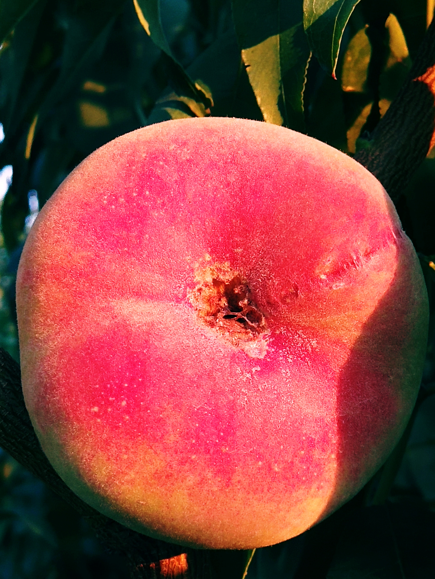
Operator: Can you tell how far the dried stem remnant at (x=227, y=304) is from the camera?
Robot: 0.166 metres.
Operator: What's the camera depth reading for the ripe peach at (x=220, y=329)?
Robot: 0.162 metres.
Operator: So how far away from us is point (x=104, y=431) in this picture?
Robot: 0.153 metres.
Operator: How much is the distance from the ripe peach at (x=220, y=329) to the dried stem remnant at (x=227, y=304)?
Robot: 0.006 metres.
